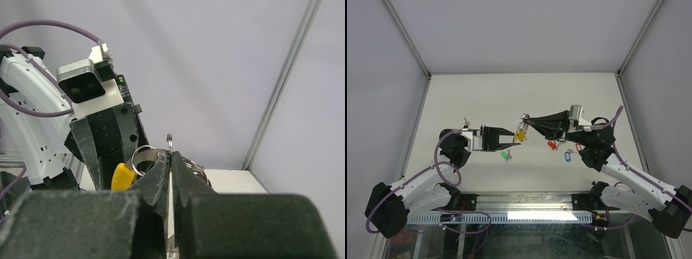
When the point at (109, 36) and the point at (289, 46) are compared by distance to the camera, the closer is the point at (109, 36).
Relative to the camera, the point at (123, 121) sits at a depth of nine inches.
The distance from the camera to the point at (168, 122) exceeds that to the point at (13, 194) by nine inches.
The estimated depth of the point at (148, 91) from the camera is thirty inches.
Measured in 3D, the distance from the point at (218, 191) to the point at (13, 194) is twenty-six inches.
